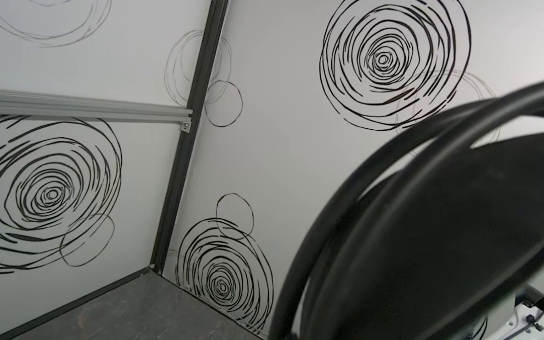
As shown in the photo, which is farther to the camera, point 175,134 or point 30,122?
point 175,134

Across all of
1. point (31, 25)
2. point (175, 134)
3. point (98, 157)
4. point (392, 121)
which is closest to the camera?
point (31, 25)

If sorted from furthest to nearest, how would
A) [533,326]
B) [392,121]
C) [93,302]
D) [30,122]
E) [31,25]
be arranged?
[93,302]
[392,121]
[30,122]
[31,25]
[533,326]

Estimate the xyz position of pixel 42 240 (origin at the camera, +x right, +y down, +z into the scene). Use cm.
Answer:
(-44.5, 12.8, 73.2)

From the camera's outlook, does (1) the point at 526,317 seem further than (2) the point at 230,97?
No

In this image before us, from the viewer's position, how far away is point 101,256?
2.850 ft

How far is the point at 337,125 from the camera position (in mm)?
767

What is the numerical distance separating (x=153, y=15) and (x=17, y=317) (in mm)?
626

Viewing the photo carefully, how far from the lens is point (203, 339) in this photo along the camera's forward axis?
0.794 m

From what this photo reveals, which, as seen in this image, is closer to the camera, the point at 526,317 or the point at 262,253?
the point at 526,317

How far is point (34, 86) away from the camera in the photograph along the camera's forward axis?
0.608 meters

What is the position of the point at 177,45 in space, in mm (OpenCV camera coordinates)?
(-220, -281, 828)

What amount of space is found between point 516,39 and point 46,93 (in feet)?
2.828

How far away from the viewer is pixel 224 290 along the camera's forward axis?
955 mm

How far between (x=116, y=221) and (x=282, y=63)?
540 millimetres

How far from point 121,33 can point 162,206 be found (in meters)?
0.453

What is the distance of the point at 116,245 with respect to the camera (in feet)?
2.947

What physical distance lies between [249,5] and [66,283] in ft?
2.407

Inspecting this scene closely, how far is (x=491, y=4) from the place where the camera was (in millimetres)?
602

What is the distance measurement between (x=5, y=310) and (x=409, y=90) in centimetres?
89.2

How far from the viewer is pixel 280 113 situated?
32.82 inches

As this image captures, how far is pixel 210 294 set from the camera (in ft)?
3.204

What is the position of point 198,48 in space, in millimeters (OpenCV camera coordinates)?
(-185, -296, 891)
